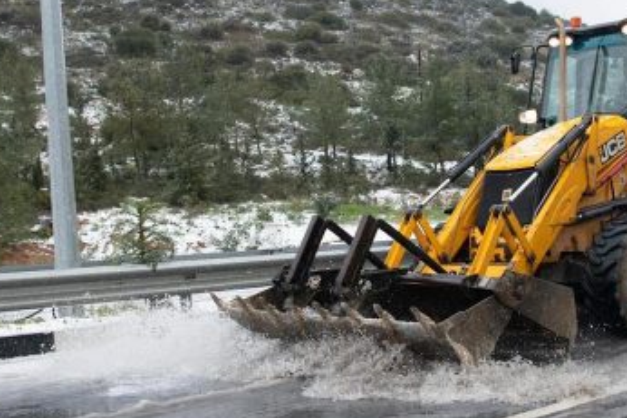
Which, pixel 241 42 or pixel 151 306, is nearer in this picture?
pixel 151 306

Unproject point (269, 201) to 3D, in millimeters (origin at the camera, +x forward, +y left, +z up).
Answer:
(27148, 1297, 248)

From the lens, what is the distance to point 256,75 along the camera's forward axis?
139 feet

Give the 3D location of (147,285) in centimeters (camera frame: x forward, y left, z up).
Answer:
(1003, 179, -82)

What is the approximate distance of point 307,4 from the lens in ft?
203

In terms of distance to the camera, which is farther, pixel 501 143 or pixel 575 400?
pixel 501 143

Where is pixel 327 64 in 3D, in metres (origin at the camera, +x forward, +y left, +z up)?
(48.75, -0.79, 8.04)

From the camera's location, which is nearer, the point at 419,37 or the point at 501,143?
the point at 501,143

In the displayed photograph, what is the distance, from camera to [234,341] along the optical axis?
816cm

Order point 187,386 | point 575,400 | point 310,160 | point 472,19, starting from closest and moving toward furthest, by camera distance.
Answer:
point 575,400, point 187,386, point 310,160, point 472,19

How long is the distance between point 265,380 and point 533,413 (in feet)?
8.13

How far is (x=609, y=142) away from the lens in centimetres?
788

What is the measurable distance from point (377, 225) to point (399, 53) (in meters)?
46.4

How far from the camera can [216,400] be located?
669 centimetres

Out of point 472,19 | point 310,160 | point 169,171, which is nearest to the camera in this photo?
point 169,171

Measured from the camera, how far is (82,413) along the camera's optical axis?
6.61 metres

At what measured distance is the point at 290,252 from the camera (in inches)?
507

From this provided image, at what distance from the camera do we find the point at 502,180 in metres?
7.80

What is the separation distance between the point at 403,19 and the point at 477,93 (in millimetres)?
31703

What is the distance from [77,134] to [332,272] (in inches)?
871

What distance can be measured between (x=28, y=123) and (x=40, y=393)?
66.2 feet

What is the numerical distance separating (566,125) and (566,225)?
1.21 meters

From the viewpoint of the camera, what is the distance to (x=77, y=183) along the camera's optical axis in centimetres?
2766
